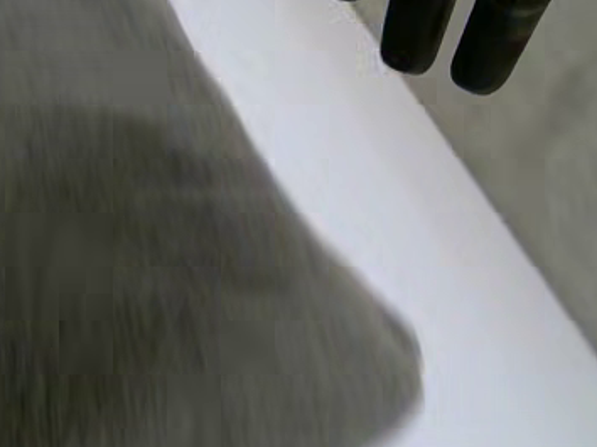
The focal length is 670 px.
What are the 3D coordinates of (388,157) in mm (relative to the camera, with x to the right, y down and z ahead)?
(71, -53, 547)

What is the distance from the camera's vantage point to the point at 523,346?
0.51 meters

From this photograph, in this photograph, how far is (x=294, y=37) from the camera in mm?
562

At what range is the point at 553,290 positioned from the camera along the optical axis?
61.3cm

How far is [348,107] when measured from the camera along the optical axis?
0.55 metres

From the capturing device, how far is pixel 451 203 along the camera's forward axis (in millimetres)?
578

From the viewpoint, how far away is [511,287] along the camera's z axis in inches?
22.03

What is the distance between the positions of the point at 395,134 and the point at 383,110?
2.7cm

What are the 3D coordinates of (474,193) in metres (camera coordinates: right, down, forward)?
(0.158, -0.027, 0.629)

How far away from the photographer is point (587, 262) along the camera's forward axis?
0.60 m

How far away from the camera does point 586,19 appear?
0.59m

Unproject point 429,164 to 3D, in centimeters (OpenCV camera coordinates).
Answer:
(11.2, -5.1, 59.8)

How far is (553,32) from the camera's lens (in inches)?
23.97
